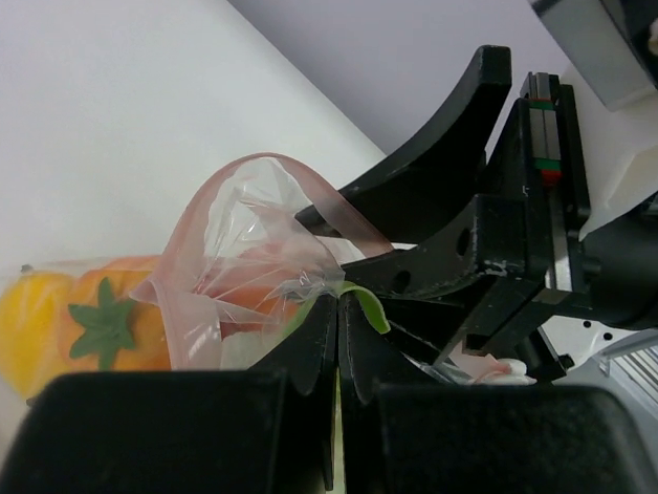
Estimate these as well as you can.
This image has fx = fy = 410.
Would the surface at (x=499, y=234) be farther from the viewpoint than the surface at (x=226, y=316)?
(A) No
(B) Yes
A
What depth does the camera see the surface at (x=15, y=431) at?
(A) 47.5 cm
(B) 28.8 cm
B
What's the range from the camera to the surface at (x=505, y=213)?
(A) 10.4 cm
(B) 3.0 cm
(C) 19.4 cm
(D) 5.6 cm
A
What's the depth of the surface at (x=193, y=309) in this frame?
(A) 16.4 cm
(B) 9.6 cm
A
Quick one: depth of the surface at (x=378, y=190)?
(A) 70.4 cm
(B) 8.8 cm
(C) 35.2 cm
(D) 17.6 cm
D
